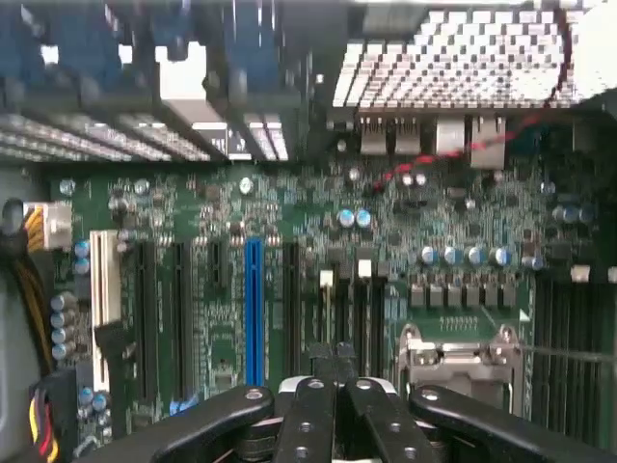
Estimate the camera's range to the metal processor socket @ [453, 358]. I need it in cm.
In camera coordinates, the metal processor socket @ [453, 358] has a depth of 21.5 centimeters.
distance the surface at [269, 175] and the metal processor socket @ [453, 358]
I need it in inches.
Going straight from the surface at [269, 175] to the metal processor socket @ [453, 358] covers 5.8 inches.
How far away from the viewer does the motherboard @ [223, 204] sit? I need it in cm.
Along the camera's viewing axis, the motherboard @ [223, 204] is 21.3 centimeters out.
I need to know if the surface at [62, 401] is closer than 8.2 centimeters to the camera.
No
